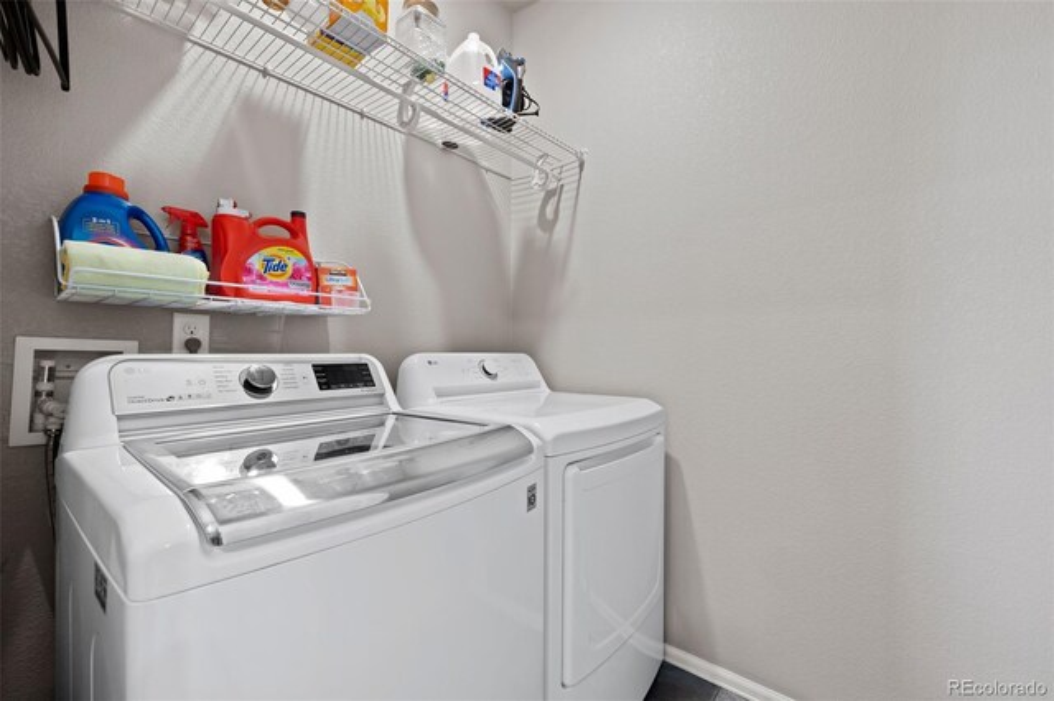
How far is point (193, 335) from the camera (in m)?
1.222
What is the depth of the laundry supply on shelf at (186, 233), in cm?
117.4
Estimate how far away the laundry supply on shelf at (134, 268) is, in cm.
94.6
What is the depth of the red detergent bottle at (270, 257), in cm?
122.0
